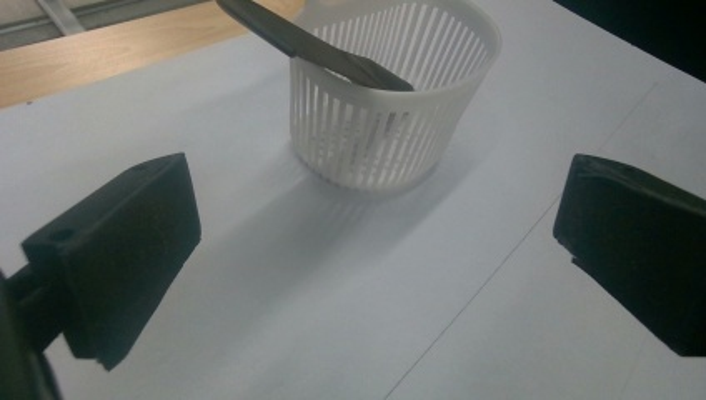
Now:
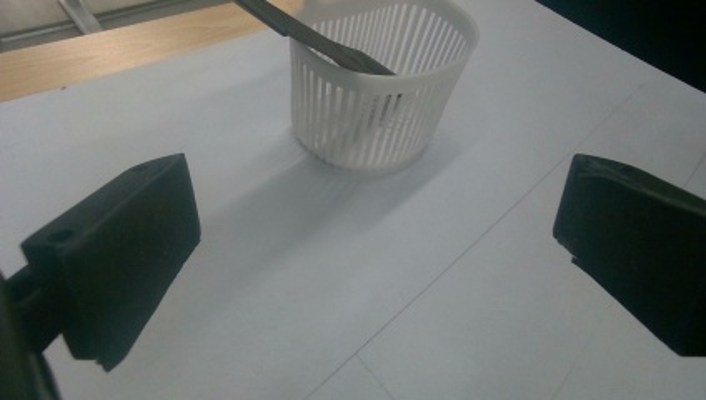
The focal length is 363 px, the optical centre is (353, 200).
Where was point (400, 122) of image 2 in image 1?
[416, 139]
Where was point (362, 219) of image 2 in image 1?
[373, 246]
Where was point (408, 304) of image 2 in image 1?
[430, 345]
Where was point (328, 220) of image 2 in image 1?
[336, 250]
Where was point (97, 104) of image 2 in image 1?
[69, 120]
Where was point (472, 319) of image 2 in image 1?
[500, 359]
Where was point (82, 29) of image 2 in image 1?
[58, 25]
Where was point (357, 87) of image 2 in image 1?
[369, 104]
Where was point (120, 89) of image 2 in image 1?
[96, 102]
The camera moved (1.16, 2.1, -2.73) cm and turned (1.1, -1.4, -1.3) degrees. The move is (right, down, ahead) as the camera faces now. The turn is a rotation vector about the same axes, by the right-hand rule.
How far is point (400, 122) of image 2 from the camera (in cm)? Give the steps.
Match in image 1: (416, 139)
Lens distortion: small
Corrected for the turn = (416, 139) rotated by (-1.1, 1.4, 1.3) degrees = (426, 147)
Shift in x = 426 - 400 = 26 px
Pixels from centre = 426 - 353 = 73 px
Depth = (focal length * move right - pixels from centre * move ahead) / shift = (363 * 1.16 - 73 * (-2.73)) / 26 = (421.08 - (-199.29)) / 26 = 620.37 / 26 = 23.9 cm
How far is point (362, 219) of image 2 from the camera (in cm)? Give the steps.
Match in image 1: (373, 246)
Lens distortion: small
Corrected for the turn = (373, 246) rotated by (-1.1, 1.4, 1.3) degrees = (381, 254)
Shift in y = 254 - 219 = 35 px
Pixels from centre = 254 - 200 = 54 px
Depth = (focal length * move down - pixels from centre * move ahead) / shift = (363 * 2.1 - 54 * (-2.73)) / 35 = (762.3 - (-147.42)) / 35 = 909.72 / 35 = 26.0 cm
